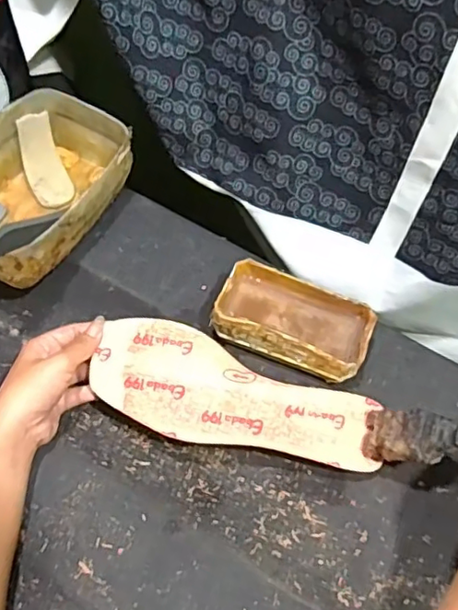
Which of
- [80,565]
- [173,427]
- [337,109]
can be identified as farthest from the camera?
[337,109]

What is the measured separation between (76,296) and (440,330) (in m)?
0.417

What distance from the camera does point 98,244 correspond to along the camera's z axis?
0.549 m

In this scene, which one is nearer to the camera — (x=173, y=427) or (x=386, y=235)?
(x=173, y=427)

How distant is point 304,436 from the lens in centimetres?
46.1

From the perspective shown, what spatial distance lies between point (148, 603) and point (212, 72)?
0.490 m

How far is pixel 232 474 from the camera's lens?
18.86 inches

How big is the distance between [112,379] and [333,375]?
0.176 m

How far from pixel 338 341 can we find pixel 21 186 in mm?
338

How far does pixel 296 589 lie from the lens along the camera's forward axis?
41.8 cm

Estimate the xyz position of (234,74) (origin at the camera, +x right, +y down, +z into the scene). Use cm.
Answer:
(0.4, -22.8, 59.2)

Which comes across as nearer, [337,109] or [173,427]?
[173,427]

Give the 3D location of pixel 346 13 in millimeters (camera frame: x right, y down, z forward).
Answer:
(97, -243, 503)

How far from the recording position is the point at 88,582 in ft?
1.320

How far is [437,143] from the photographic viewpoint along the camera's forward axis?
1.709 ft

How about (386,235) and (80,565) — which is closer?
(80,565)

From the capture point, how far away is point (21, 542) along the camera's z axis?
1.350 feet

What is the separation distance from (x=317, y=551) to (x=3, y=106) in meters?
0.470

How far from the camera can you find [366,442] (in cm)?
46.1

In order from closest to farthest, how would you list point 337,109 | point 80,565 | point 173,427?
point 80,565 → point 173,427 → point 337,109

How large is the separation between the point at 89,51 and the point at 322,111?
40.5 centimetres

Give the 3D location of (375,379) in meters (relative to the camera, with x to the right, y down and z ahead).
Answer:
(0.124, 0.065, 0.503)

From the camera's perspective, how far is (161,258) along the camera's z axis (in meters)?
0.548
